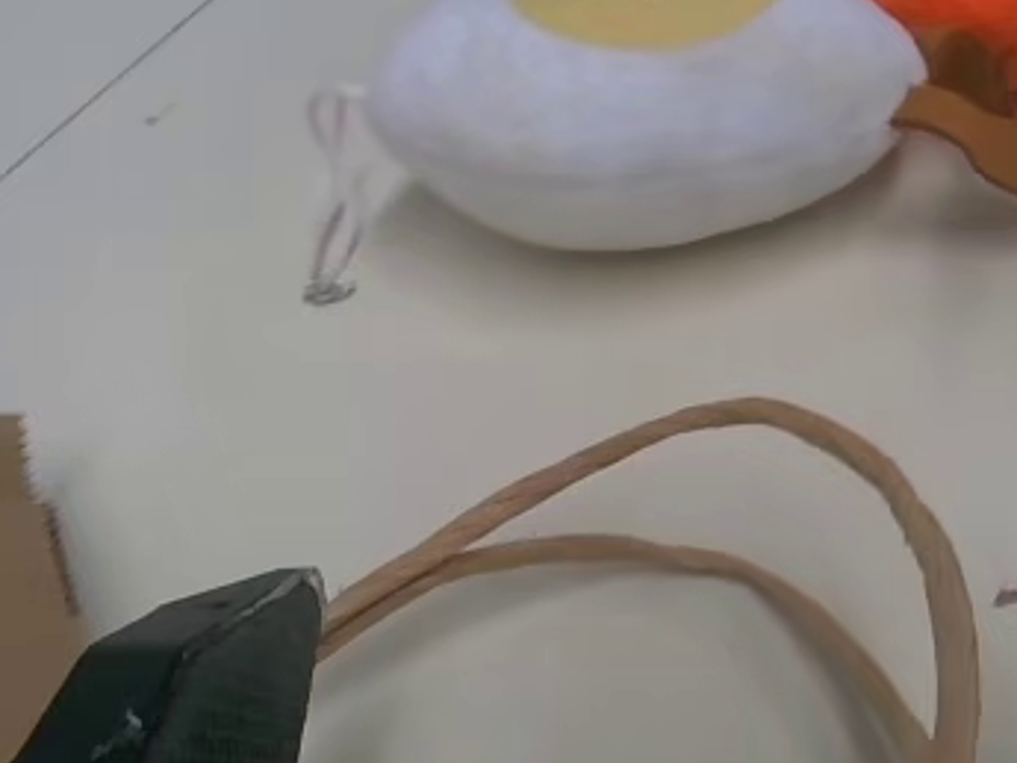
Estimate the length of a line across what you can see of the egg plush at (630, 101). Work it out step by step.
Actual size ≈ 11.6 cm
Endpoints: (367, 116), (1000, 81)
Size in the image = √((1000 − 367)² + (116 − 81)²) = 634 px
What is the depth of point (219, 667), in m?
0.079
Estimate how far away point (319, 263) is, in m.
0.221
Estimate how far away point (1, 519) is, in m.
0.160
